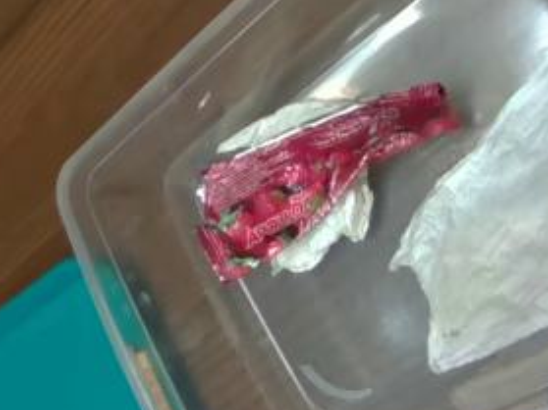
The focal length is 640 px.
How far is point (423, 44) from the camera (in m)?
0.327
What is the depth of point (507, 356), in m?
0.285
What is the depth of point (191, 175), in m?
0.394
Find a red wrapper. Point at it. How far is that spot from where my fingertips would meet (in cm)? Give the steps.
Where the fingertips would meet: at (244, 360), depth ≈ 9.5 cm
Red wrapper: at (272, 189), depth ≈ 31.5 cm
Ahead = object depth - fingertip depth = 31.5 - 9.5 = 22.0 cm
Right of the fingertips ≈ 1.3 cm
Down from the fingertips ≈ -0.4 cm
Straight-line distance = √(ahead² + right² + down²) = √(22.0² + 1.3² + (-0.4)²) = 22.0 cm
